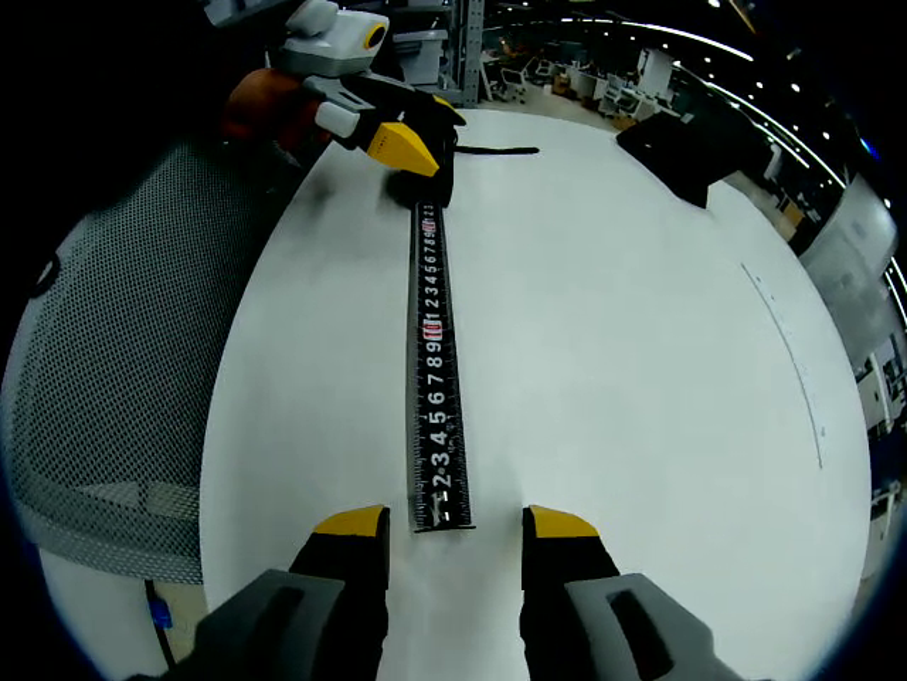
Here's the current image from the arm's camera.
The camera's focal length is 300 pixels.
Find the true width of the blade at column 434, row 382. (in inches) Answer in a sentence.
In reality, the blade at column 434, row 382 is 1.1 inches wide.
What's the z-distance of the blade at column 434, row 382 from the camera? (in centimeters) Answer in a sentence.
In camera coordinates, the blade at column 434, row 382 has a depth of 14.9 centimeters.
